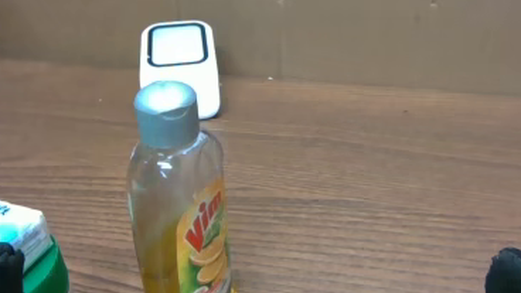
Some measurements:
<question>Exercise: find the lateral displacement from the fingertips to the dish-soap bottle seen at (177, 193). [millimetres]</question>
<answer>left: 47</answer>
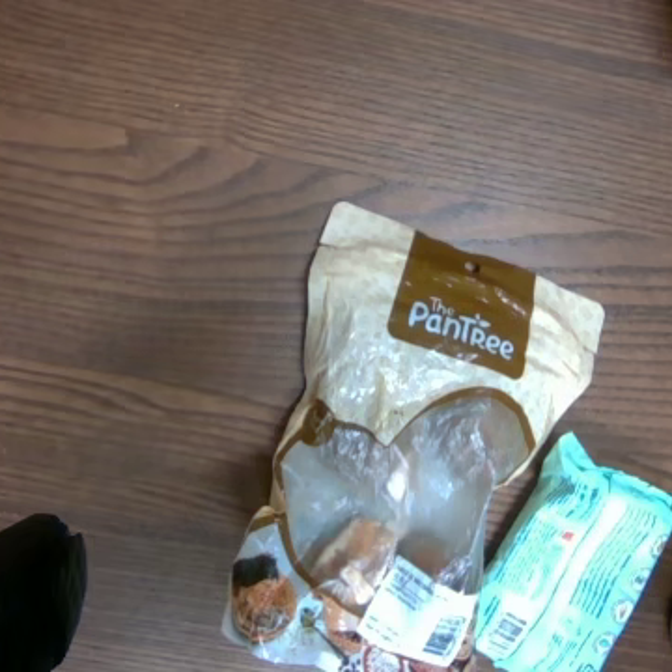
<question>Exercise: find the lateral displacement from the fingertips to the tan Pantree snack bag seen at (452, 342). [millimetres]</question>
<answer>right: 41</answer>
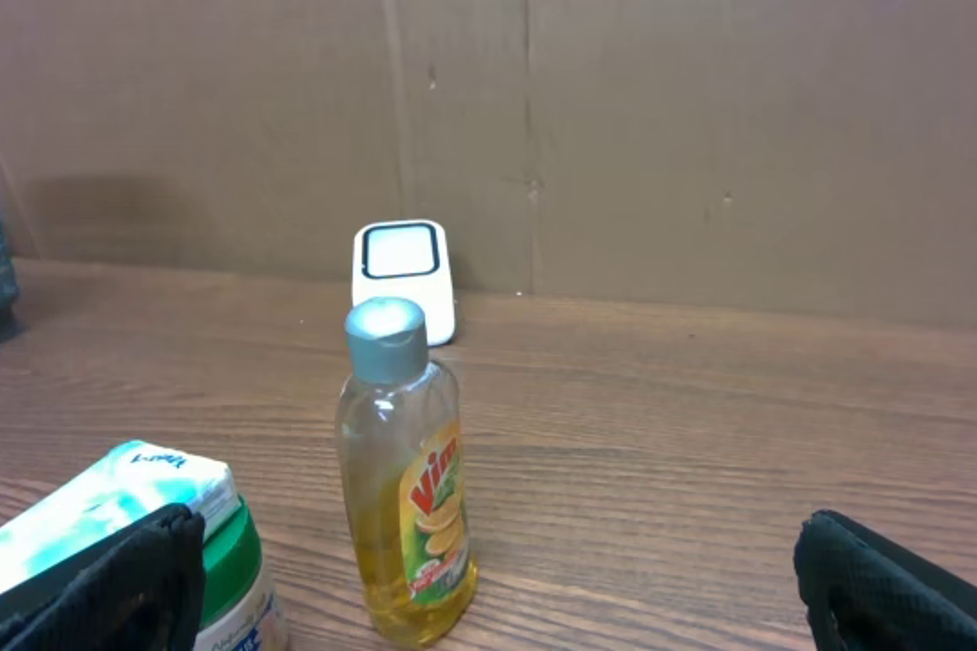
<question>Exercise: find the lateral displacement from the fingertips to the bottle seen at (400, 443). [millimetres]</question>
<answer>left: 47</answer>
